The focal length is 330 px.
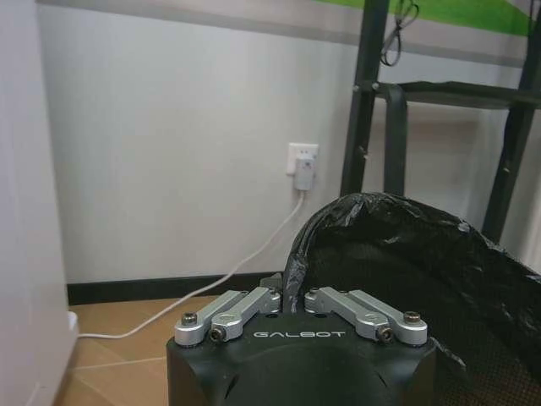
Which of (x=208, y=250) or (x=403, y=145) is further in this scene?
(x=208, y=250)

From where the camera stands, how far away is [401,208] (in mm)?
268

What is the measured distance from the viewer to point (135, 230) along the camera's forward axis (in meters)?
0.84

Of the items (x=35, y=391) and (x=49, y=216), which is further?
(x=49, y=216)

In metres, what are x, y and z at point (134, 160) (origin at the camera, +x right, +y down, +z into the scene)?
(-0.328, -0.114, 0.793)

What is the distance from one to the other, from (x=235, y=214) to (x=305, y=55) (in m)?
0.44

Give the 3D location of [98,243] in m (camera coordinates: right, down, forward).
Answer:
(-0.434, 0.089, 0.826)

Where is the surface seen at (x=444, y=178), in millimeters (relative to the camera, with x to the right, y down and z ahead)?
(545, -91, 1047)

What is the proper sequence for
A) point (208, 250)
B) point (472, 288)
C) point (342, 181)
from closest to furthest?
point (472, 288) → point (342, 181) → point (208, 250)

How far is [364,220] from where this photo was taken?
26.8 cm

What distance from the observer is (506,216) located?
106.5 cm

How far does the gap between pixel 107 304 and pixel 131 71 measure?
0.58 m

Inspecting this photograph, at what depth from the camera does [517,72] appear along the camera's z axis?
3.309 ft

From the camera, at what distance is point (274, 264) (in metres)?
0.97

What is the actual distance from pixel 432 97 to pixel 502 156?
411 millimetres

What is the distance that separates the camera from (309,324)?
15.8 centimetres

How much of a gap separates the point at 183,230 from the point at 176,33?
0.47 metres

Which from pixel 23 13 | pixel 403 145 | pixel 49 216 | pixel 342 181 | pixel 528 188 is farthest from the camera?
pixel 528 188

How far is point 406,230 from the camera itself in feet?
0.91

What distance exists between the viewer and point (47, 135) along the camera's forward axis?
50.9cm

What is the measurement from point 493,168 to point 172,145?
101.1 cm

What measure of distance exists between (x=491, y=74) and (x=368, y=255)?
1010 millimetres

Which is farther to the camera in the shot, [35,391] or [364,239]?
[35,391]
